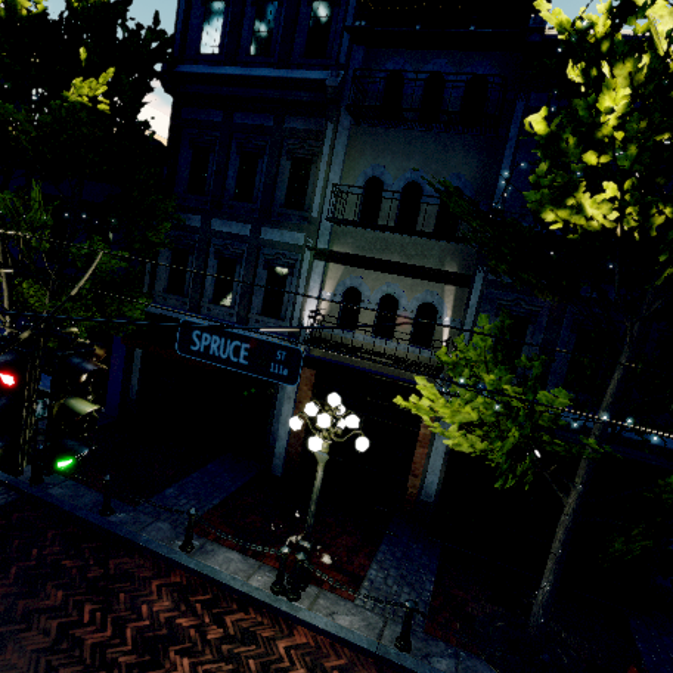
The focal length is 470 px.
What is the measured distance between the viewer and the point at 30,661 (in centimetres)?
633

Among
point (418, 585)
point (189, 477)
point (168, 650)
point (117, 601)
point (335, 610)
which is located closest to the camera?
point (168, 650)

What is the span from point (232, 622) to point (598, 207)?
27.0 feet

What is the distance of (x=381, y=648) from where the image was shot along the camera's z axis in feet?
25.3

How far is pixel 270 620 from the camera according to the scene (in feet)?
26.2

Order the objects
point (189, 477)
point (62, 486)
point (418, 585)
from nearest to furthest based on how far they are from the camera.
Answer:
1. point (418, 585)
2. point (62, 486)
3. point (189, 477)

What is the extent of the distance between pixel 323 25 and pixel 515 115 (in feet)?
17.7

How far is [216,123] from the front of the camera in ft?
43.2

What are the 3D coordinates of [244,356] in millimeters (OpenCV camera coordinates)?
(-1132, 236, 5713)

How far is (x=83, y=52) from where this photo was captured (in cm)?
860

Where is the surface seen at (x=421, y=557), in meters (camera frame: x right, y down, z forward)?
(1.84, 4.82, 10.47)

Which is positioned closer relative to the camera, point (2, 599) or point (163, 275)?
point (2, 599)

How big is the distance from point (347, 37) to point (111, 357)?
11.1 meters

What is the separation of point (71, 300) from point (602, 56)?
11196 mm

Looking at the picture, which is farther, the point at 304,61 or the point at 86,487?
the point at 304,61

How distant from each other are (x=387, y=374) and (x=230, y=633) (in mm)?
6698

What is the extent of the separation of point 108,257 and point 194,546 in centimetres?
631

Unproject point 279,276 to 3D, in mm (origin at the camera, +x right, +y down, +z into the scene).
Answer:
(-1576, -1653, 12871)

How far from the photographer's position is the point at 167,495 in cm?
1079

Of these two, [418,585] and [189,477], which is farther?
[189,477]

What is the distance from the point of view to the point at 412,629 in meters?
8.28

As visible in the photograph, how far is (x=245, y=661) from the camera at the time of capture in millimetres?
7083

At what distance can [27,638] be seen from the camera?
6666mm
